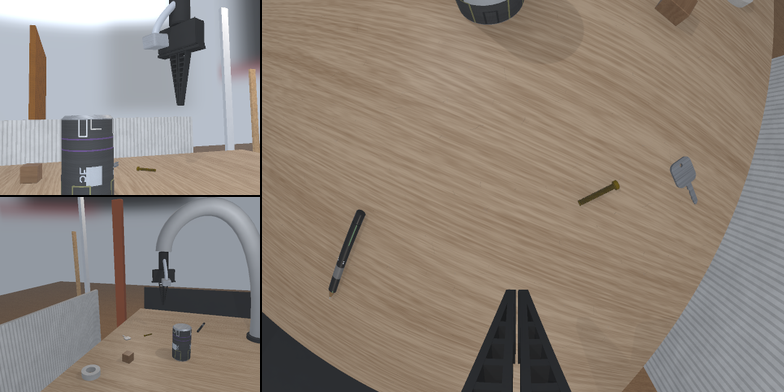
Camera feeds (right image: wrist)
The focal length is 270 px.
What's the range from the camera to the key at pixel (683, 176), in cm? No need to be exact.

roughly 24 cm

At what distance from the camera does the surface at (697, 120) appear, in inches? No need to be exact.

roughly 9 in

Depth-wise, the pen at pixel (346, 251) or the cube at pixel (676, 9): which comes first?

the cube

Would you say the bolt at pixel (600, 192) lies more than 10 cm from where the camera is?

yes

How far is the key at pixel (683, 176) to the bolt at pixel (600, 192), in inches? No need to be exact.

roughly 4 in

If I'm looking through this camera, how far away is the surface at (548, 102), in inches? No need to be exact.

roughly 9 in

